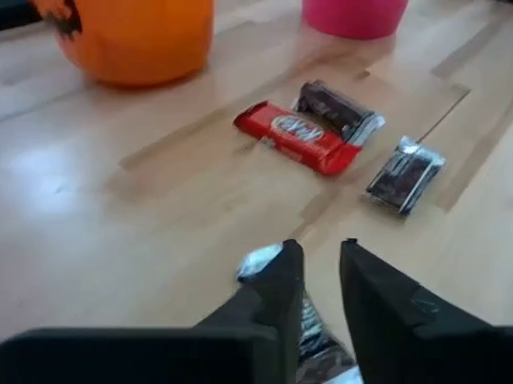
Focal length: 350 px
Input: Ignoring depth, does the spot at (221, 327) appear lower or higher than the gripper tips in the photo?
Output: lower
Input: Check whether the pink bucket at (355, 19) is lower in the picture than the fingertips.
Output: no
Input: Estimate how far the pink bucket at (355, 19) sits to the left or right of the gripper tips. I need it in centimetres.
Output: right: 5.4 centimeters
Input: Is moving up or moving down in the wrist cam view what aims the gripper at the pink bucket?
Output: up
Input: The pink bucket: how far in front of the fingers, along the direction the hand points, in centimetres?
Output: about 29.2 centimeters
